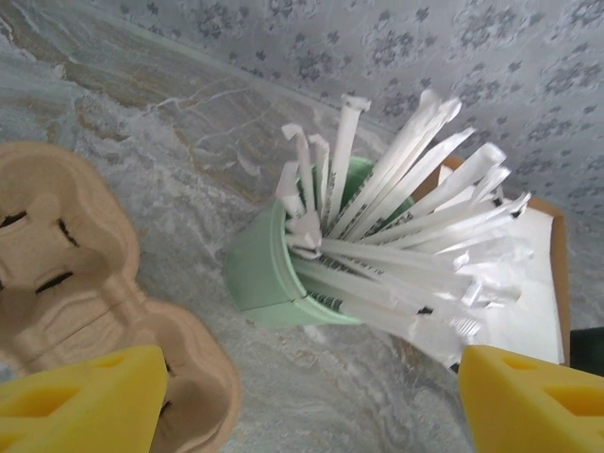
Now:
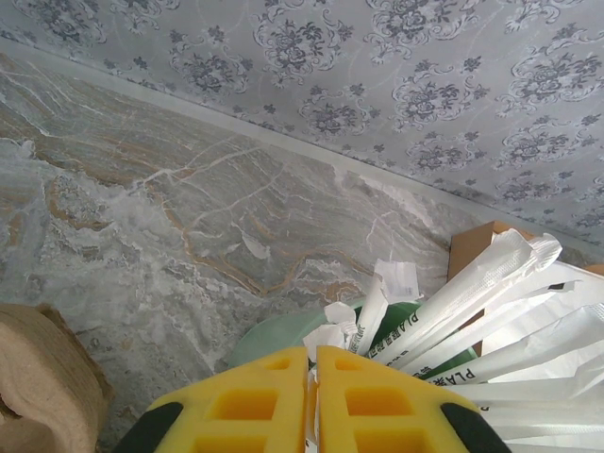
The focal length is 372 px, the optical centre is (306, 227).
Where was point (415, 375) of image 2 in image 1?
[372, 227]
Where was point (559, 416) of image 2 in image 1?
[461, 219]
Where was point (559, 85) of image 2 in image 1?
[488, 34]
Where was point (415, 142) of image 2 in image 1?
[381, 89]
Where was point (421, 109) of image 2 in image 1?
[385, 55]
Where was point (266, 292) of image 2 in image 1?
[257, 201]
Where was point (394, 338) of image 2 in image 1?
[356, 195]
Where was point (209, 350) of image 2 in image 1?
[210, 242]
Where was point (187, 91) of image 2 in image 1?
[190, 37]
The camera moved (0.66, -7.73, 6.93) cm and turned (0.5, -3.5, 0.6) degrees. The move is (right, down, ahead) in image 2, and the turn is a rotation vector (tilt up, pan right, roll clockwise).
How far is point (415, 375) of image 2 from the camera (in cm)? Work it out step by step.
Same point in image 1: (372, 227)
Lens distortion: small
Without the rotation = (372, 227) rotated by (-0.5, 3.5, -0.6) degrees = (396, 229)
Parallax in y = 229 − 375 = -146 px
Pixels from centre = 229 − 227 = 2 px
Depth = (focal length × move down − pixels from centre × move ahead) ÷ parallax = (372 × (-7.73) − 2 × 6.93) ÷ (-146) = (-2875.56 − 13.86) ÷ (-146) = -2889.42 ÷ (-146) = 19.8 cm
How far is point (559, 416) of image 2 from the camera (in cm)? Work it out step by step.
Same point in image 1: (461, 219)
Lens distortion: small
Without the rotation = (461, 219) rotated by (-0.5, 3.5, -0.6) degrees = (488, 220)
Parallax in y = 220 − 416 = -196 px
Pixels from centre = 220 − 227 = -7 px
Depth = (focal length × move down − pixels from centre × move ahead) ÷ parallax = (372 × (-7.73) − (-7) × 6.93) ÷ (-196) = (-2875.56 − (-48.51)) ÷ (-196) = -2827.05 ÷ (-196) = 14.4 cm
